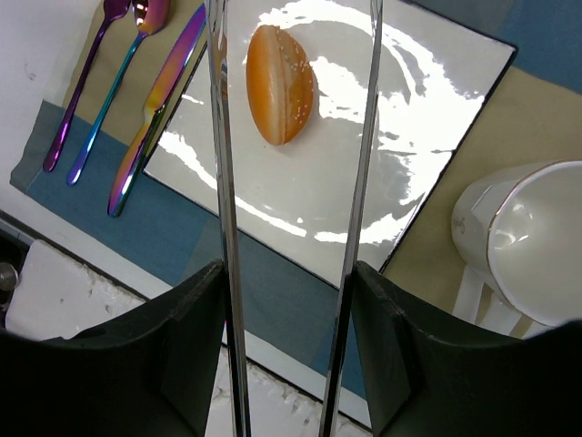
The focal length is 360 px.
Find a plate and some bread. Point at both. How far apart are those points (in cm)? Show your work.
Plate: at (441, 68), depth: about 25.9 cm
Bread: at (279, 75), depth: about 24.0 cm
Difference in the image plane: about 11.8 cm
Depth difference = 25.9 - 24.0 = 1.9 cm
Total distance = sqrt(difference in the image plane^2 + depth difference^2) = sqrt(11.8^2 + 1.9^2) = 12.0 cm
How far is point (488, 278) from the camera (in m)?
0.190
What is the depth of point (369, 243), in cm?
28.4
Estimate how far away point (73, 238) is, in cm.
35.0
